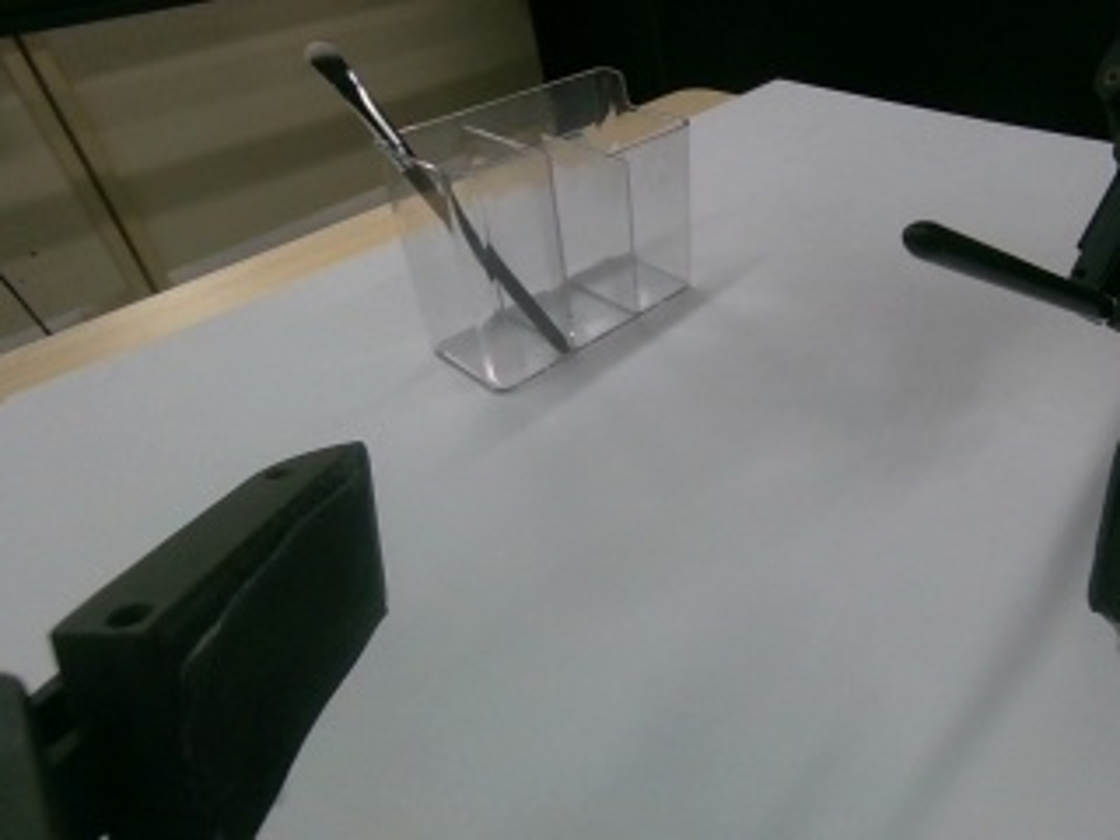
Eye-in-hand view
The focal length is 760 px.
Not the length, the width: how wide is the organizer at (540,197)?
Options: 131 mm | 212 mm

131 mm

Please tell me the depth of the organizer at (540,197) as seen from the camera.
Options: 299 mm | 175 mm | 872 mm | 511 mm

299 mm

